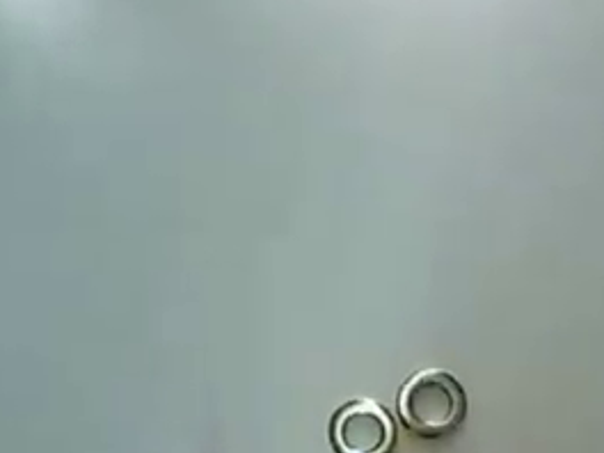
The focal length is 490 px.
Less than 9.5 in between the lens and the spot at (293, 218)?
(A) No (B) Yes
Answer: B
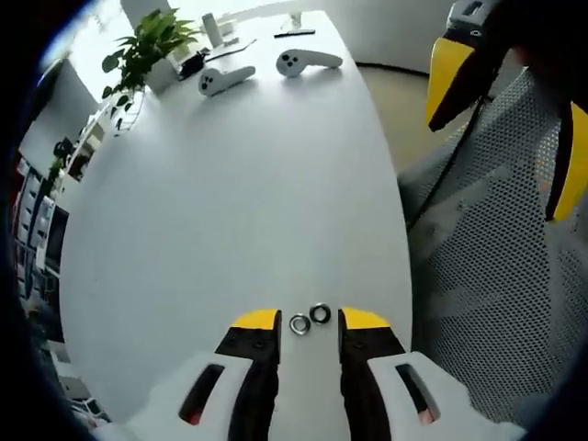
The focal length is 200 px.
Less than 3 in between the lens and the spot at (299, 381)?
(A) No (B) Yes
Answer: A
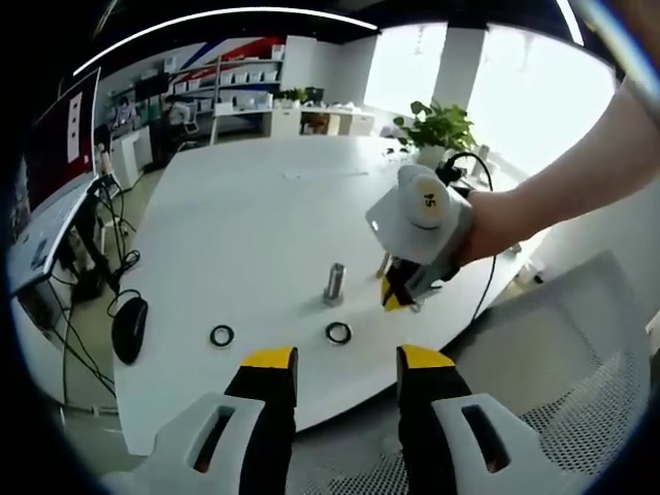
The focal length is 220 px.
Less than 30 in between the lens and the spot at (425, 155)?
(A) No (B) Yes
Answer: A
